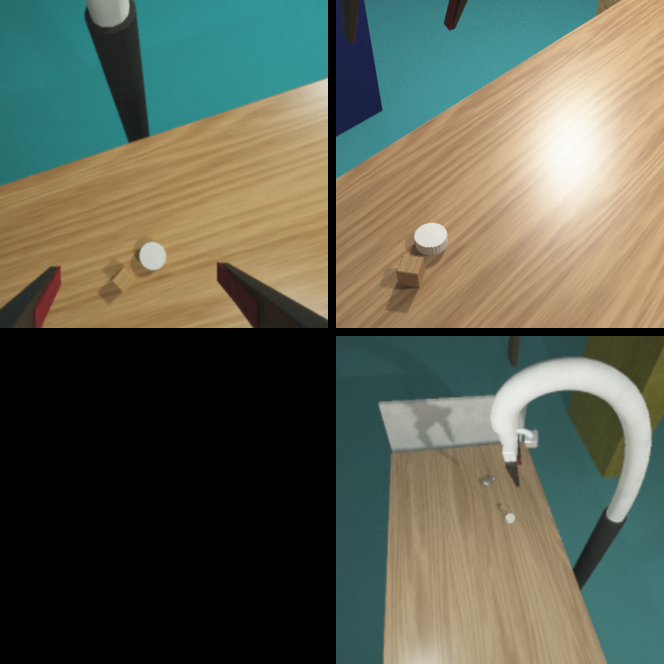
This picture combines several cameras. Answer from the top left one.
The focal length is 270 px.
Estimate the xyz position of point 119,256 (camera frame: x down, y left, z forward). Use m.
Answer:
(0.128, 0.063, 0.364)

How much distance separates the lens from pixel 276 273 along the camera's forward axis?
0.366 meters

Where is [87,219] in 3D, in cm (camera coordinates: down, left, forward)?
(8.2, 11.3, 37.5)

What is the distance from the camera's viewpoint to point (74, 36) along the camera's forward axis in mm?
1439

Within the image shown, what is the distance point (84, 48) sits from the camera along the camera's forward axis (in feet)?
4.659

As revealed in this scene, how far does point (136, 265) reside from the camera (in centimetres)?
36.2

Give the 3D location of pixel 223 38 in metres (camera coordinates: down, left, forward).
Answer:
(-0.656, -0.301, 1.438)

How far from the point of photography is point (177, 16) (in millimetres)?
1472

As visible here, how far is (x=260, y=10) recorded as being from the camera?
1.480 metres

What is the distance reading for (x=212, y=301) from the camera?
0.355m

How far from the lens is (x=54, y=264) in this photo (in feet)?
1.178

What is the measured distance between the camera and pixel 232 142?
1.338ft
